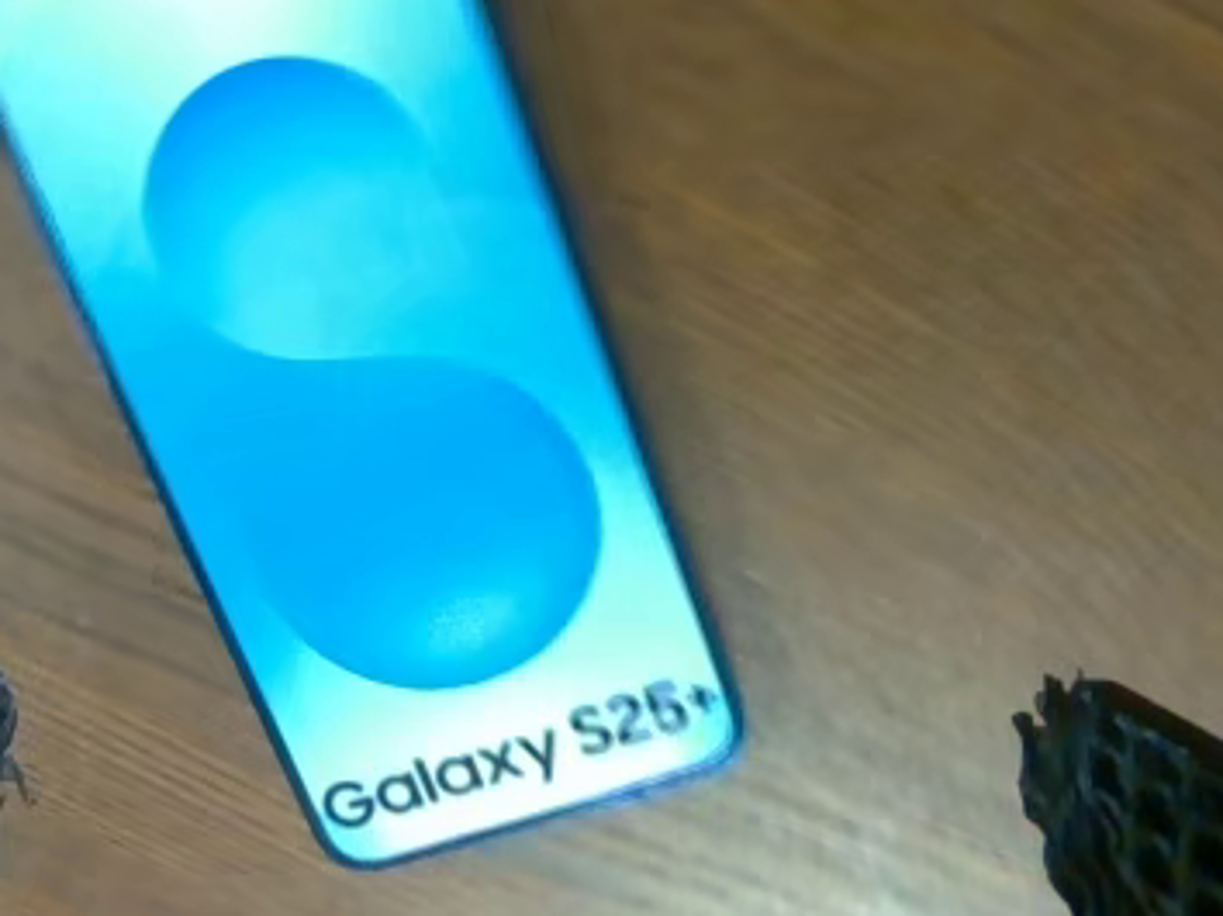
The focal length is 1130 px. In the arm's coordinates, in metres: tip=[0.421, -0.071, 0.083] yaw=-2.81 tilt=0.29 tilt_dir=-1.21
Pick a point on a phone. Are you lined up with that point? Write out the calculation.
Phone: pixel (229, 43)
Where the gripper would land: (539, 471)
Offset right in the image: about -0.046 m
Offset up in the image: about 0.065 m
Image right, in the arm's axes = (cos(yaw), sin(yaw)) = (cos(-2.81), sin(-2.81)) = (-0.946, -0.326)
Image up, in the arm's axes = (-sin(yaw), cos(yaw)) = (0.326, -0.946)
Move = offset right * image right + offset up * image up = -0.046 * (-0.946, -0.326) + 0.065 * (0.326, -0.946) = (0.065, -0.046) m
Goal = tip + move = (0.421, -0.071) + (0.065, -0.046) = (0.486, -0.117) m
Length of the move = sqrt(0.065^2 + (-0.046)^2) = 0.080 m
Lined up (within 0.02 m)? 0.080 >= 0.02, so no
